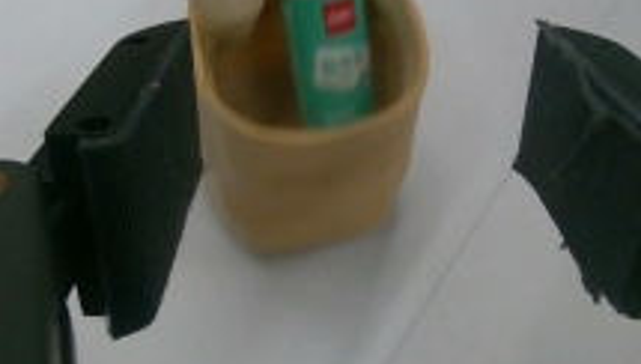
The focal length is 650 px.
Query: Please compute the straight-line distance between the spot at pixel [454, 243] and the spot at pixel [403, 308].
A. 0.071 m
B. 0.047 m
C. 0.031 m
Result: C
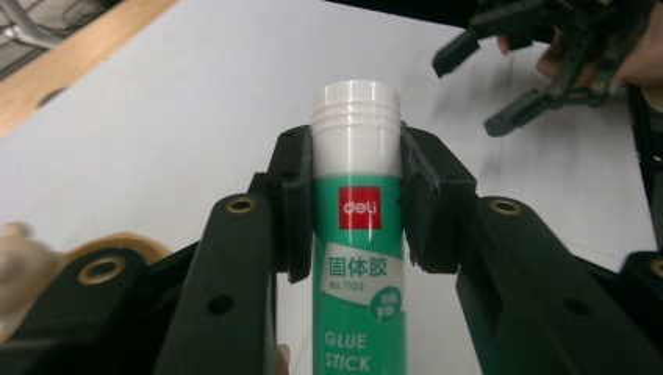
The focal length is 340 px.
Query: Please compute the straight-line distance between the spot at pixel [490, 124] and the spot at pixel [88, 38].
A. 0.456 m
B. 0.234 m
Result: A
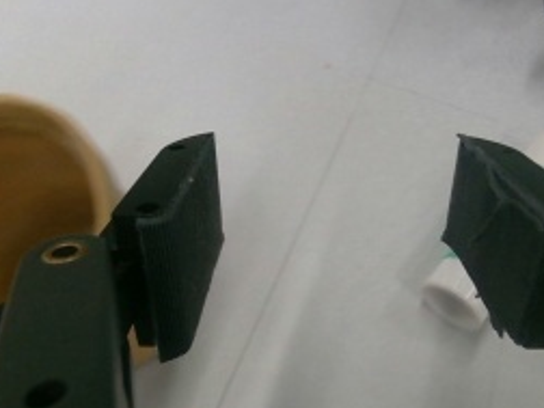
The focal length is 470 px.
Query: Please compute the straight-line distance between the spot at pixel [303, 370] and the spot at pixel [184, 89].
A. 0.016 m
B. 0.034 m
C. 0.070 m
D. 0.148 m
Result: D
